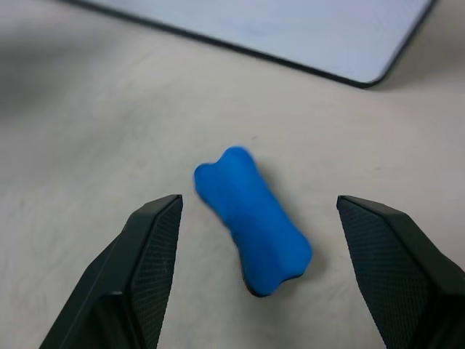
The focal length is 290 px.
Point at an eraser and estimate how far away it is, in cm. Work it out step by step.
Pixel: (253, 220)
Endpoints: (217, 160), (287, 279)
Size in pixels = sqrt((287 - 217)^2 + (279 - 160)^2) = 138 px
Real size: about 6.9 cm
Depth = focal length * real size / size in pixels = 290 * 6.9 / 138 = 14.5 cm
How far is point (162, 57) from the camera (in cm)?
20.5
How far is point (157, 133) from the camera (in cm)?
17.9
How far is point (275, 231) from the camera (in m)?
0.138
